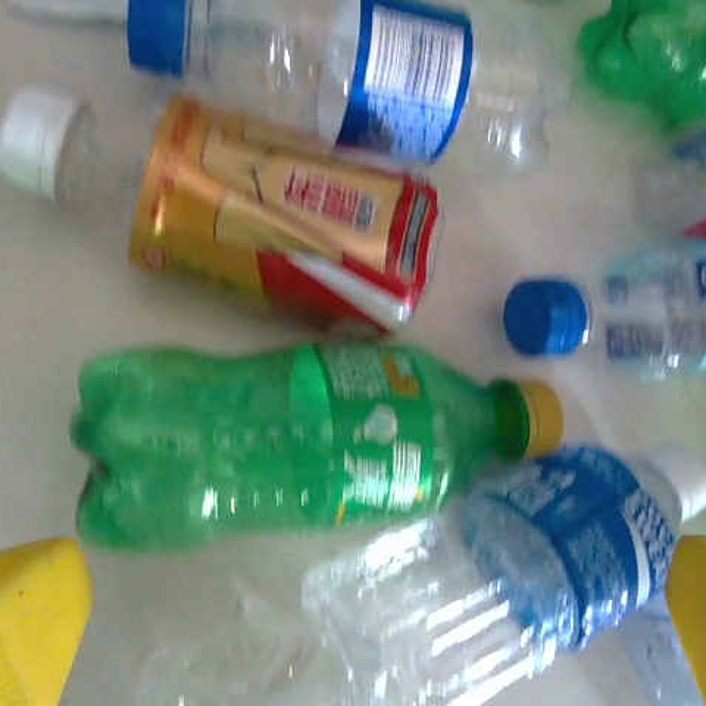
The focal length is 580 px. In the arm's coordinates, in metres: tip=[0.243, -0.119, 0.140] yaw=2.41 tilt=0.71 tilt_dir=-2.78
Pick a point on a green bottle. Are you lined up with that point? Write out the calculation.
Green bottle: at (305, 437)
Going straight down, the gripper lands at: (279, 519)
Gap right in the picture ≈ 0.005 m
Gap up in the picture ≈ 0.022 m
Picture right, in the arm's axes = (cos(yaw), sin(yaw)) = (cos(2.41), sin(2.41)) = (-0.744, 0.668)
Picture up, in the arm's axes = (-sin(yaw), cos(yaw)) = (-0.668, -0.744)
Move = gap right × picture right + gap up × picture up = 0.005 × (-0.744, 0.668) + 0.022 × (-0.668, -0.744) = (-0.018, -0.013) m
Goal = tip + move = (0.243, -0.119) + (-0.018, -0.013) = (0.225, -0.132) m
Distance to move = √((-0.018)² + (-0.013)²) = 0.022 m
Lined up (within 0.02 m)? 0.022 ≥ 0.02, so no
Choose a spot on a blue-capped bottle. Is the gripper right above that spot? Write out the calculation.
Blue-capped bottle: at (687, 305)
Going straight down, the gripper lands at: (279, 519)
Gap right in the picture ≈ 0.155 m
Gap up in the picture ≈ 0.072 m
Picture right, in the arm's axes = (cos(yaw), sin(yaw)) = (cos(2.41), sin(2.41)) = (-0.744, 0.668)
Picture up, in the arm's axes = (-sin(yaw), cos(yaw)) = (-0.668, -0.744)
Move = gap right × picture right + gap up × picture up = 0.155 × (-0.744, 0.668) + 0.072 × (-0.668, -0.744) = (-0.163, 0.050) m
Goal = tip + move = (0.243, -0.119) + (-0.163, 0.050) = (0.080, -0.069) m
Distance to move = √((-0.163)² + 0.050²) = 0.170 m
Lined up (within 0.02 m)? 0.170 ≥ 0.02, so no
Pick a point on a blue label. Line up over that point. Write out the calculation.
Blue label: at (416, 44)
Going straight down, the gripper lands at: (279, 519)
Gap right in the picture ≈ 0.041 m
Gap up in the picture ≈ 0.151 m
Picture right, in the arm's axes = (cos(yaw), sin(yaw)) = (cos(2.41), sin(2.41)) = (-0.744, 0.668)
Picture up, in the arm's axes = (-sin(yaw), cos(yaw)) = (-0.668, -0.744)
Move = gap right × picture right + gap up × picture up = 0.041 × (-0.744, 0.668) + 0.151 × (-0.668, -0.744) = (-0.131, -0.085) m
Goal = tip + move = (0.243, -0.119) + (-0.131, -0.085) = (0.112, -0.204) m
Distance to move = √((-0.131)² + (-0.085)²) = 0.156 m
Lined up before the move (within 0.02 m)? 0.156 ≥ 0.02, so no
